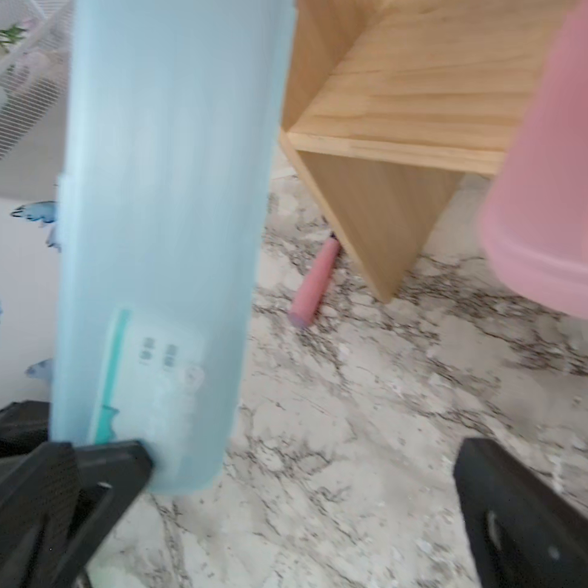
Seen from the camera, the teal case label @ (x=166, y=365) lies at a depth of 153 mm.
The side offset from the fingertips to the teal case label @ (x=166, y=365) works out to 34 mm to the left.
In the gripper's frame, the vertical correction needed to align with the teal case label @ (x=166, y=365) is 21 mm down.
